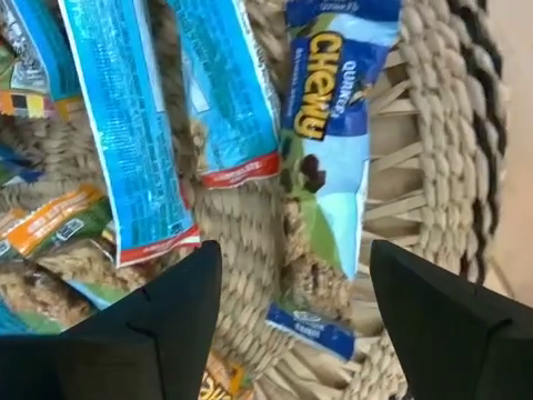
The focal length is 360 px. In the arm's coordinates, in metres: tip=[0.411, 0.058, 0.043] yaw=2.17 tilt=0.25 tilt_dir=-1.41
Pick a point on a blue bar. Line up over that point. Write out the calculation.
Blue bar: at (330, 133)
Spot straight below the gripper: (312, 234)
Gap right in the picture ≈ 0.004 m
Gap up in the picture ≈ 0.036 m
Picture right, in the arm's axes = (cos(yaw), sin(yaw)) = (cos(2.17), sin(2.17)) = (-0.564, 0.826)
Picture up, in the arm's axes = (-sin(yaw), cos(yaw)) = (-0.826, -0.564)
Move = gap right × picture right + gap up × picture up = 0.004 × (-0.564, 0.826) + 0.036 × (-0.826, -0.564) = (-0.032, -0.017) m
Target = tip + move = (0.411, 0.058) + (-0.032, -0.017) = (0.379, 0.041) m
Distance to move = √((-0.032)² + (-0.017)²) = 0.036 m
Lined up before moving (within 0.02 m)? 0.036 ≥ 0.02, so no
